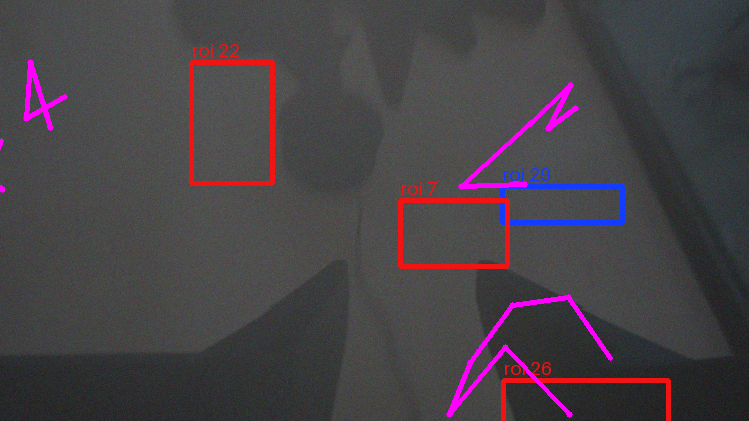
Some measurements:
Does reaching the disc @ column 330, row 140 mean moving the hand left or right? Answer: left
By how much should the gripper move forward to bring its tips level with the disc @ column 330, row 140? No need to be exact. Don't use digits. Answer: seven inches
